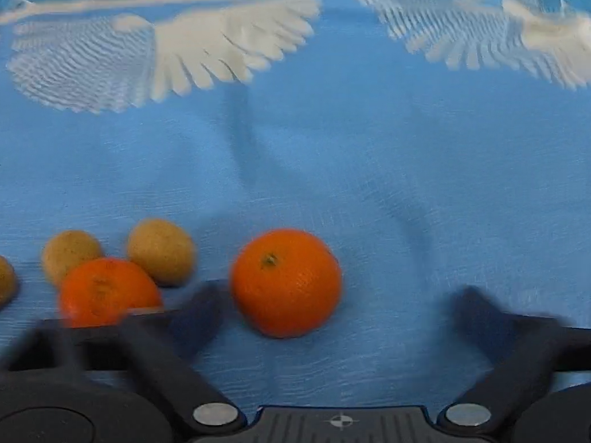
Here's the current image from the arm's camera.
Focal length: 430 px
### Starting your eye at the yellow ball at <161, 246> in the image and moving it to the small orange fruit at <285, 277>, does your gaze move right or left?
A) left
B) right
B

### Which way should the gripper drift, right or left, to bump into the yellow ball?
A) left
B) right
A

